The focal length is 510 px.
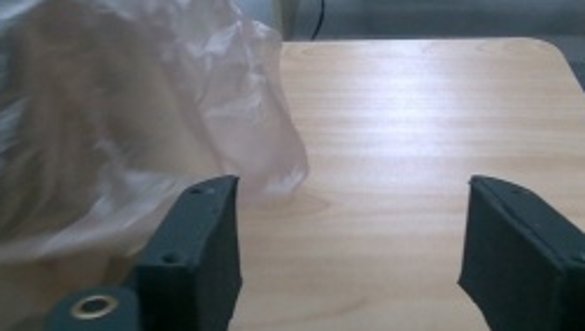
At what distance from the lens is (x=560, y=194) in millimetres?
272

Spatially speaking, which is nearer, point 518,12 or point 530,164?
point 530,164

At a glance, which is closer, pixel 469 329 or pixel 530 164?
pixel 469 329

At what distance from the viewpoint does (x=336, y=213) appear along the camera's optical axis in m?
0.277

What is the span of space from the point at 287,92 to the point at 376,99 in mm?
65

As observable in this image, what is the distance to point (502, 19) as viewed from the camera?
1.755 m

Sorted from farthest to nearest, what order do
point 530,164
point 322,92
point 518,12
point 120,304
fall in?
point 518,12, point 322,92, point 530,164, point 120,304

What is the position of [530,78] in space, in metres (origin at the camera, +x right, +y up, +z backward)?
(0.171, 0.063, -0.360)

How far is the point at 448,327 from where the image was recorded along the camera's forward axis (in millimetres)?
219

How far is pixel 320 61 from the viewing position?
0.401 meters

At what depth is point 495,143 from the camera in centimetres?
31.0

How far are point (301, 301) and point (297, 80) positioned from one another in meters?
0.196

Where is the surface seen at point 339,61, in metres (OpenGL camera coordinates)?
(0.037, 0.081, -0.399)

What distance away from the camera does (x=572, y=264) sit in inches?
2.67

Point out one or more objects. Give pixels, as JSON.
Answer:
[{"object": "bag", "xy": [54, 127]}]

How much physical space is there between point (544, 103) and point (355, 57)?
0.473ft

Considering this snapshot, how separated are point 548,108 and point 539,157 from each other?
0.054 m

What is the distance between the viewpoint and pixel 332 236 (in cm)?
26.4
